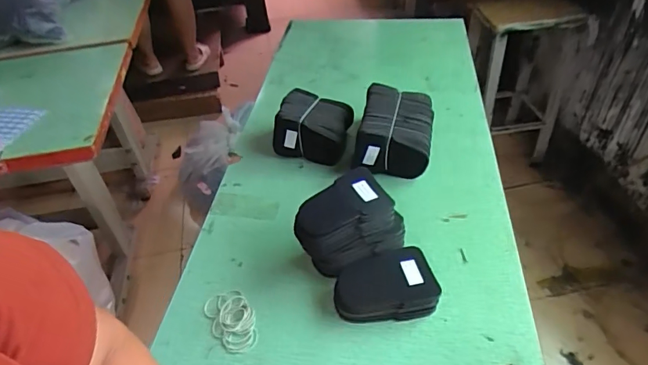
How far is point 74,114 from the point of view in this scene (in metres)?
1.06

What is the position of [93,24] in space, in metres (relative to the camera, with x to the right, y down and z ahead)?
(-0.812, -0.557, 1.570)

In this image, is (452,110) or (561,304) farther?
(561,304)

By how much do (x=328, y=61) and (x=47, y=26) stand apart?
2.626 feet

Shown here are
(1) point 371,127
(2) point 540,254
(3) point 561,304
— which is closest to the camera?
(1) point 371,127

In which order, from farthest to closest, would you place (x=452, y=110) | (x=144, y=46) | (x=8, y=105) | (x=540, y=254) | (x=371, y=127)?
(x=144, y=46) > (x=540, y=254) > (x=8, y=105) > (x=452, y=110) > (x=371, y=127)

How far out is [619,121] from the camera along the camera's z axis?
155.0cm

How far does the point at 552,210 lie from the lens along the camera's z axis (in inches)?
65.99

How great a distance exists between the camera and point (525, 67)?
1854mm

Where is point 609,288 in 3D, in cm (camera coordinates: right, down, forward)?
(91.5, 34.0, 143.0)

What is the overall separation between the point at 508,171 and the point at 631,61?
1.853 feet

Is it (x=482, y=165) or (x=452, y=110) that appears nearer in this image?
(x=482, y=165)

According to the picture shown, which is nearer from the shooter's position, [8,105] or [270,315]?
[270,315]

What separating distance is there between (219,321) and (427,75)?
747 millimetres

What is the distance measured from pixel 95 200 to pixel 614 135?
1.78m

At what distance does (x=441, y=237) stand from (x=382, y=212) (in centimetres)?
16.2

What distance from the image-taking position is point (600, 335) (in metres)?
1.34

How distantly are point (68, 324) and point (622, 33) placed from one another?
68.52 inches

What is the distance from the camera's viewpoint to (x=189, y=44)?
227.4 cm

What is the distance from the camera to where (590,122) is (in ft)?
5.45

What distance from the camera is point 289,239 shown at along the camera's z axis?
0.74 metres

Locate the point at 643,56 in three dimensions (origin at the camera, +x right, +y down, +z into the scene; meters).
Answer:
(0.991, -0.390, 1.384)

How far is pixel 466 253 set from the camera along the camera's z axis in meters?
0.71
